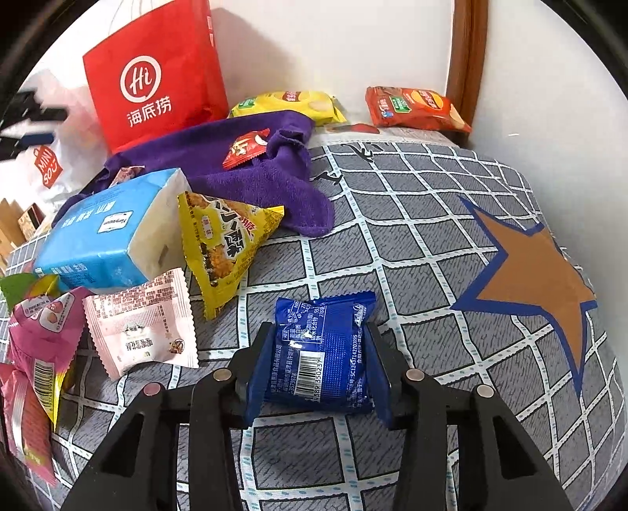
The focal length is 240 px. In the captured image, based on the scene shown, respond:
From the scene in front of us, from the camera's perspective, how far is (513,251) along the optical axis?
149mm

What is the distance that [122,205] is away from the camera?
112 mm

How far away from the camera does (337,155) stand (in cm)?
23.9

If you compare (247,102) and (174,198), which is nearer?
(174,198)

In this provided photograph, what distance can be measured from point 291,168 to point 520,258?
0.199 metres

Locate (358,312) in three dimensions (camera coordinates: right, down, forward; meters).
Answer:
(0.019, 0.021, 0.111)

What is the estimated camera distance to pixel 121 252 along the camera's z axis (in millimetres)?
93

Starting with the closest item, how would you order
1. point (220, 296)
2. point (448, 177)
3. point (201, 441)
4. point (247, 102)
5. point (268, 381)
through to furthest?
point (201, 441) → point (268, 381) → point (220, 296) → point (448, 177) → point (247, 102)

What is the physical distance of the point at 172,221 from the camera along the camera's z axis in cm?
13.7

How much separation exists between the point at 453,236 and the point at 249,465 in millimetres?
191

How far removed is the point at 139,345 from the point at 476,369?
17.7 cm

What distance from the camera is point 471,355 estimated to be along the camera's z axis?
4.02 inches

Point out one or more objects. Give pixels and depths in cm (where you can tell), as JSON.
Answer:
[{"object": "checked bedcover", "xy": [412, 219], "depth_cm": 17.3}, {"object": "yellow snack bag", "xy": [223, 239], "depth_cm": 12.0}, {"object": "blue packet", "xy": [322, 349], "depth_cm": 9.9}, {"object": "pale pink packet", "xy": [141, 322], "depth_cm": 10.0}, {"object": "towel", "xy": [255, 168], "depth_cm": 16.3}, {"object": "blue tissue pack", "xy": [110, 232]}]

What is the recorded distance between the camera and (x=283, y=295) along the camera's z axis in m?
0.137

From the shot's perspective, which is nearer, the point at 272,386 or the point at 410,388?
the point at 410,388

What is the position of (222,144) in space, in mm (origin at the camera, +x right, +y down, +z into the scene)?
(-133, -168, 285)

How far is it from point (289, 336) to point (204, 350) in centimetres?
5.2

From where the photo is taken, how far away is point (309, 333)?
104mm
